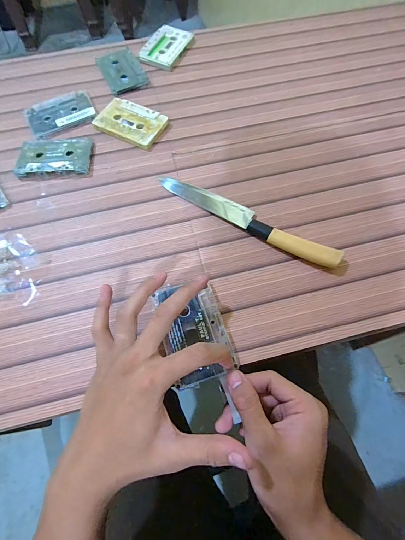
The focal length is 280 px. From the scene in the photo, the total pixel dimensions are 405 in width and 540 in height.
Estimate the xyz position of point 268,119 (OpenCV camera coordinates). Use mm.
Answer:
(101, -230, 428)

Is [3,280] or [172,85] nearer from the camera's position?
[3,280]

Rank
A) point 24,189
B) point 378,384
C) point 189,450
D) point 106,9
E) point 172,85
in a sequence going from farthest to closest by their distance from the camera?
point 106,9, point 378,384, point 172,85, point 24,189, point 189,450

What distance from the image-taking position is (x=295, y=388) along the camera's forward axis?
251 mm

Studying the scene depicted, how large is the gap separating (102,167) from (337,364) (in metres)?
0.96

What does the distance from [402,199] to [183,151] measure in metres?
0.30

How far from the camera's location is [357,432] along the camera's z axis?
89.2 centimetres

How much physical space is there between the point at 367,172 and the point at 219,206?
21.0cm

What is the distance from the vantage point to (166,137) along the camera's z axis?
0.42 m

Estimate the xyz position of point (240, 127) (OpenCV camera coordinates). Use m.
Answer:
(0.057, -0.216, 0.425)

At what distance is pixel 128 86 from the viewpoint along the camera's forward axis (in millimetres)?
460

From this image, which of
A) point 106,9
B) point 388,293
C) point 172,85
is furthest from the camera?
point 106,9

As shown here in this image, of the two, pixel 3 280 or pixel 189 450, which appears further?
pixel 3 280

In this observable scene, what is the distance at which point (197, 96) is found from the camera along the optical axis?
460 millimetres

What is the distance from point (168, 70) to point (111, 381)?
49.9 centimetres

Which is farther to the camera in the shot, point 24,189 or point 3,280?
point 24,189

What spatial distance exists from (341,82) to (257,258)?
0.35m

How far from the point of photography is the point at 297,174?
382mm

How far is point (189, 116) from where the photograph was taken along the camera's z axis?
0.44 meters

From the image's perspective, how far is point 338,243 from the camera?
0.33m

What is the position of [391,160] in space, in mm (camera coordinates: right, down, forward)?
(262, -152, 389)

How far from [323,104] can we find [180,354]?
17.12 inches

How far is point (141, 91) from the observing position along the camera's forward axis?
45.9cm
